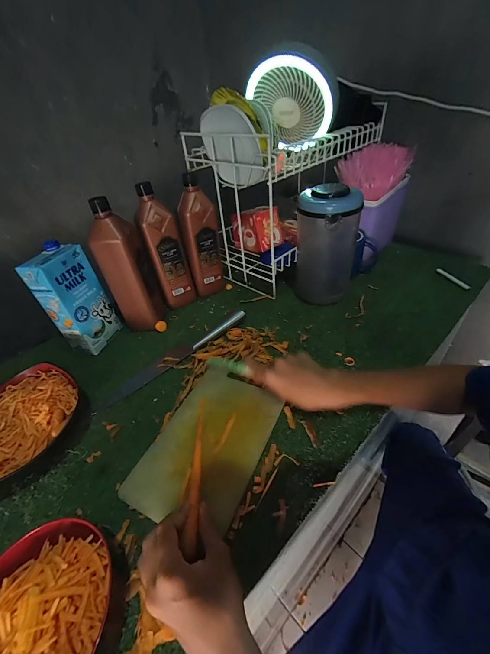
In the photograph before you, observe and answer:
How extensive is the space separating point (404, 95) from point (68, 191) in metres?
1.141

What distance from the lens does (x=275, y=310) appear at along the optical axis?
0.630 metres

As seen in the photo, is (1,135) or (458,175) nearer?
(458,175)

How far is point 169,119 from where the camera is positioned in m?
1.271

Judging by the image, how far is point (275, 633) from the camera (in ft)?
3.078

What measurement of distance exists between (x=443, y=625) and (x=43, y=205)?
145.4 cm

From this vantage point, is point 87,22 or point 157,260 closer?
point 157,260

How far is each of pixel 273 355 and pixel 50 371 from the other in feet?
1.241

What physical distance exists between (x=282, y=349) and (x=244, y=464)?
0.739 feet

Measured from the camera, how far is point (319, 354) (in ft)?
1.686

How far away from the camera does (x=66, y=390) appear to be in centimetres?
44.3

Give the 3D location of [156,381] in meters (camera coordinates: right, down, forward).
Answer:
(-0.159, 0.097, 0.505)

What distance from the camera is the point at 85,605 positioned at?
0.838 ft

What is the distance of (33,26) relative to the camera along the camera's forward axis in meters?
0.903

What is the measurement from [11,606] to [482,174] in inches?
43.98

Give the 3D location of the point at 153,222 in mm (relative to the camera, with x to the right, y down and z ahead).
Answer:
(-181, -206, 557)

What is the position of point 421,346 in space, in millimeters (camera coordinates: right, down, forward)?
(319, 36, 511)

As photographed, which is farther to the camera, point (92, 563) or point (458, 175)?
point (458, 175)

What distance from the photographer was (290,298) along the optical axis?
0.668m

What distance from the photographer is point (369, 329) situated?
21.64 inches

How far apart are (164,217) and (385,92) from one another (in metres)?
0.560

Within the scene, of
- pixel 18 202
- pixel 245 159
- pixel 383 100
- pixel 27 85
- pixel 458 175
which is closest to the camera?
pixel 245 159

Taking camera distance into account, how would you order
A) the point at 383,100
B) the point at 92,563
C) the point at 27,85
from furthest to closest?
the point at 27,85 > the point at 383,100 > the point at 92,563
